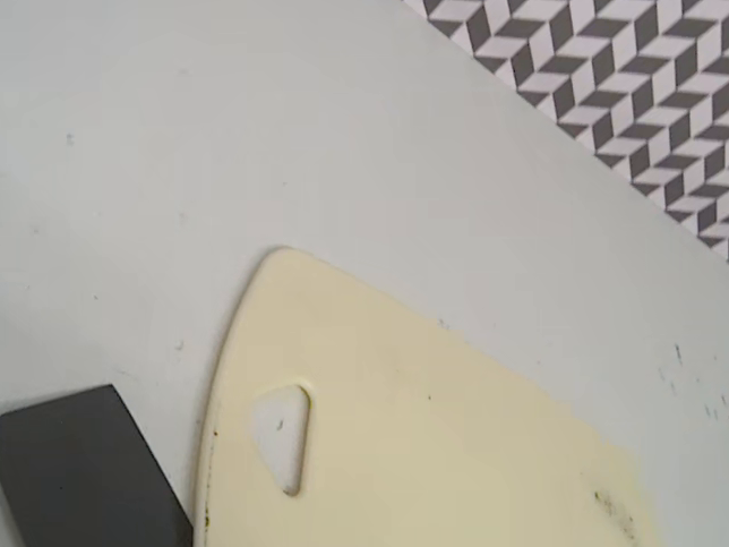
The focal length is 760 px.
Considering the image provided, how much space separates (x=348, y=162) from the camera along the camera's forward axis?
440 mm

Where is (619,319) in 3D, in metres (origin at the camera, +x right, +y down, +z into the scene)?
(0.177, 0.030, 0.588)

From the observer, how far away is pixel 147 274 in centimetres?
30.0

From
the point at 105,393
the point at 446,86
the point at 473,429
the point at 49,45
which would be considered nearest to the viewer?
the point at 105,393

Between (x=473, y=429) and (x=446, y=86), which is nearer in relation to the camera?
(x=473, y=429)

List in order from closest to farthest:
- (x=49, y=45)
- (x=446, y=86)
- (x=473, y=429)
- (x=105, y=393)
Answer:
1. (x=105, y=393)
2. (x=49, y=45)
3. (x=473, y=429)
4. (x=446, y=86)

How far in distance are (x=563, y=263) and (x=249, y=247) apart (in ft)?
0.957

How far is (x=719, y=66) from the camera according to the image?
25.86 inches

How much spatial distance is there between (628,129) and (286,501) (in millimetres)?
518

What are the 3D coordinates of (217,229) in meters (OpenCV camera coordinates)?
(-0.068, -0.019, 0.340)

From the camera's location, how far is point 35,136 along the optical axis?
0.291 metres

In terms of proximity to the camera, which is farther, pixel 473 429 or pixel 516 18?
pixel 516 18

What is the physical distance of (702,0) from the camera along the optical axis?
24.12 inches

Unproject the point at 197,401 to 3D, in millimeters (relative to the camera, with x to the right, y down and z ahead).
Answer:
(-66, 46, 288)

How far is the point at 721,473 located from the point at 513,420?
236 mm

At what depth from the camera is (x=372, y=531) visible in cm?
31.7

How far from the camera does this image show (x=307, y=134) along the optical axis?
0.424 meters

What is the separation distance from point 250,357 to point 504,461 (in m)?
0.156

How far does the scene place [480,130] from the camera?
58.0 centimetres

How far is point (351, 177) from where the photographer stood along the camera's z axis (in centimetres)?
43.6

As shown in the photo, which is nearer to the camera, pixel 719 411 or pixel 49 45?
pixel 49 45

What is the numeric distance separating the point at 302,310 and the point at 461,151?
0.238 meters

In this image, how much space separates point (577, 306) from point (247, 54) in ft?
0.923
